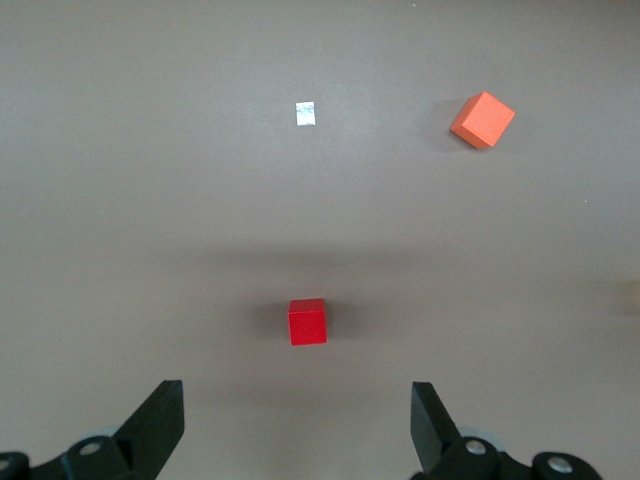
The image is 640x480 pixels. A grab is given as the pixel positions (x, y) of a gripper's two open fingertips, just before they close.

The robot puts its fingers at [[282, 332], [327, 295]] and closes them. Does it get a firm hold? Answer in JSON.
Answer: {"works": true}

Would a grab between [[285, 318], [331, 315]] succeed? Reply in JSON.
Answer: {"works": true}

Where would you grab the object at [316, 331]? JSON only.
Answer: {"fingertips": [[283, 321], [333, 317]]}

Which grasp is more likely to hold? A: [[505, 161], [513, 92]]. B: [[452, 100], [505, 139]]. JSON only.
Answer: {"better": "B", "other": "slips"}

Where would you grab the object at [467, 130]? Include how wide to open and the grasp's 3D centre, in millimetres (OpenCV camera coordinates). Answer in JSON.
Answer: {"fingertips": [[457, 148], [498, 95]], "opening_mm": 84, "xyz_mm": [204, -160, 507]}

